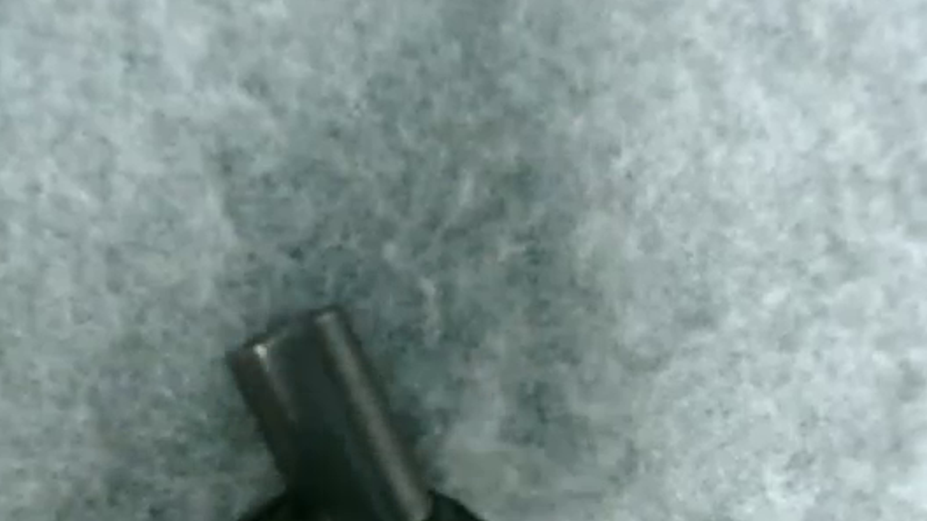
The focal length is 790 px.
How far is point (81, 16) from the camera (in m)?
0.12
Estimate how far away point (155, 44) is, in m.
0.12
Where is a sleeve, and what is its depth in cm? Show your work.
Pixel: (329, 428)
Opposite edges: (279, 468), (392, 411)
Span in pixels = √((392 - 279)² + (468 - 411)²) = 127 px
Physical span ≈ 2.0 cm
Depth = focal length × physical span / span in pixels = 790 × 2.0 / 127 = 12.4 cm
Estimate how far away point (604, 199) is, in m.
0.14
